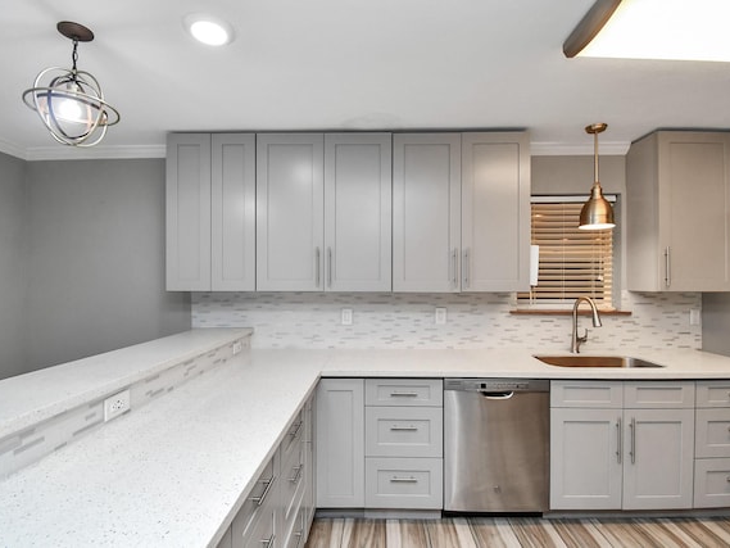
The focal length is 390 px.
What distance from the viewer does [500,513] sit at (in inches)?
87.3

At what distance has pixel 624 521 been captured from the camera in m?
2.17

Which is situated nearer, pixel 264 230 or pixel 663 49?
pixel 663 49

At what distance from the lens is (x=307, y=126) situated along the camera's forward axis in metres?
2.41

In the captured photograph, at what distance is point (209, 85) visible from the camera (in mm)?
1924

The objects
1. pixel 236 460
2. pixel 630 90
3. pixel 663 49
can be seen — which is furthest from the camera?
pixel 630 90

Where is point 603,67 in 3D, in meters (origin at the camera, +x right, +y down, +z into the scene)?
(1.07, -0.93, 1.71)

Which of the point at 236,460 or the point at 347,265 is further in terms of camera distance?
the point at 347,265

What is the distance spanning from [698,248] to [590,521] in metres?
1.78

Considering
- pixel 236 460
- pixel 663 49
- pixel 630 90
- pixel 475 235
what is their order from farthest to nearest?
pixel 475 235, pixel 630 90, pixel 663 49, pixel 236 460

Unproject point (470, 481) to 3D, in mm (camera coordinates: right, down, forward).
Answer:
(593, 1166, 2160)

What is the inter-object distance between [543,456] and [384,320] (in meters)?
1.27

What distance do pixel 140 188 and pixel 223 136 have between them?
2.76 ft

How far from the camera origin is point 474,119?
2.29 m

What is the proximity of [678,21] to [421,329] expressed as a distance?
6.72ft

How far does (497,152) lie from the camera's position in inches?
94.8

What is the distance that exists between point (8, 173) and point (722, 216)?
471cm

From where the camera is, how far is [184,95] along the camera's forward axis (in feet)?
6.66

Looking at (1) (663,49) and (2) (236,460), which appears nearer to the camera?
(2) (236,460)

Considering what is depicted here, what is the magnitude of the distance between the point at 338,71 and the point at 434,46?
0.45 m

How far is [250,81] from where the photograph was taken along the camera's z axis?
1.88 meters

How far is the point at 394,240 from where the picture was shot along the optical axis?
8.03ft

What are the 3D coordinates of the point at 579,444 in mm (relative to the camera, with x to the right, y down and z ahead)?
(1198, 952, 2132)
